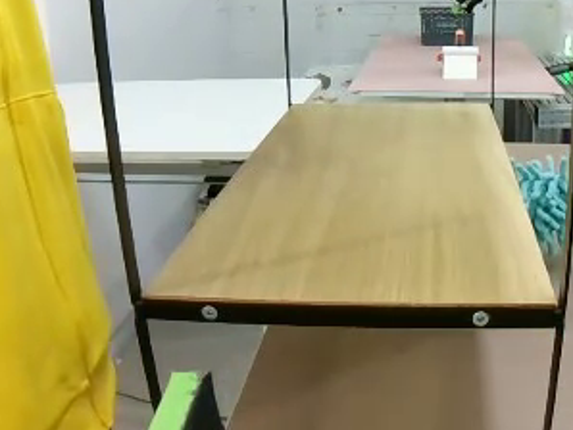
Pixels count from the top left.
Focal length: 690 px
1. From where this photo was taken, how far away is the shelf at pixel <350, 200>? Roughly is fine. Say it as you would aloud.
forty-three centimetres
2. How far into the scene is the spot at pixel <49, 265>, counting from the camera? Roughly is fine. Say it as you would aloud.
fifty-eight centimetres
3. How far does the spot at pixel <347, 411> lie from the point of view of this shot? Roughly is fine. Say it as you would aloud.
forty-nine centimetres
